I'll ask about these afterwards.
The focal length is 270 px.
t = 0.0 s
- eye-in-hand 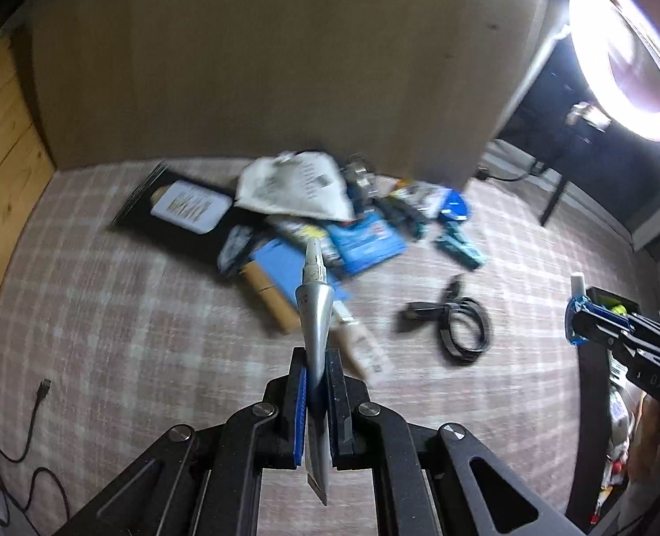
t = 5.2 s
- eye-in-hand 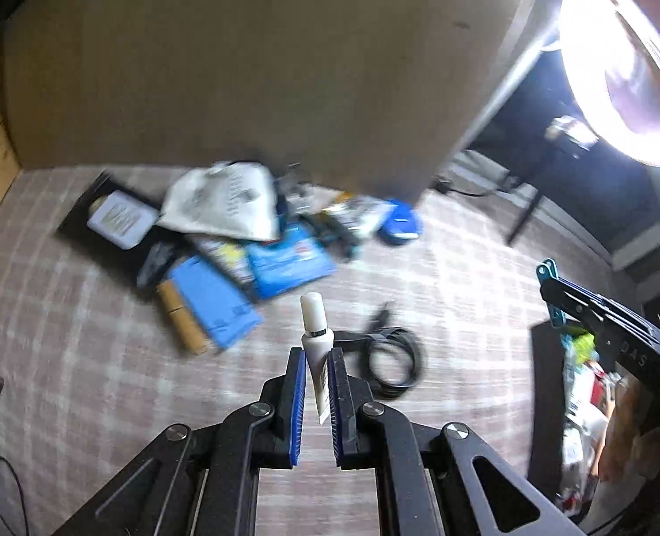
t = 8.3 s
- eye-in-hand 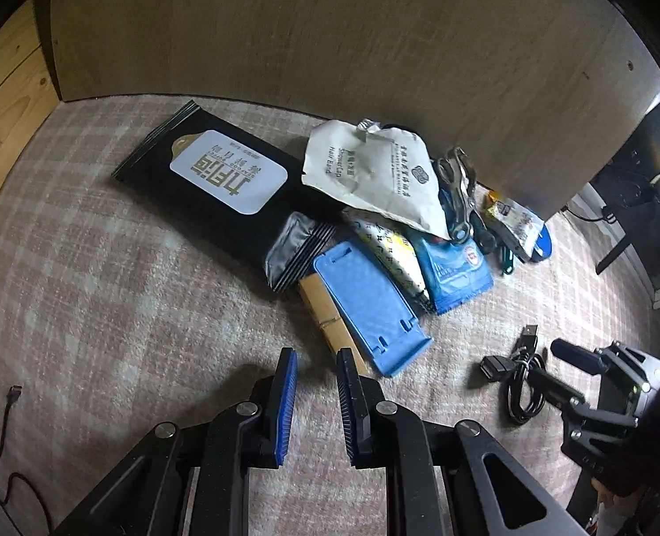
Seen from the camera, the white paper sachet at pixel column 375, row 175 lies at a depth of 6.0 inches.
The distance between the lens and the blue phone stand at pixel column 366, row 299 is 5.8 inches.
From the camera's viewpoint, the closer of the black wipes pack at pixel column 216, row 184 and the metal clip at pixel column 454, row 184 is the black wipes pack.
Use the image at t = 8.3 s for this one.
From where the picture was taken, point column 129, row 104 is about 6.2 inches away.
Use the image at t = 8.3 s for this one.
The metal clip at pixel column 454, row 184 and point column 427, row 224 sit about 2.0 inches from each other.
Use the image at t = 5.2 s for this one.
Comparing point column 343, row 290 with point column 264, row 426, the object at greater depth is point column 343, row 290.
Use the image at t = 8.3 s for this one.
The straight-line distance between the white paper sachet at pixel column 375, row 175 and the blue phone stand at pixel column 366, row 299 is 2.8 inches.
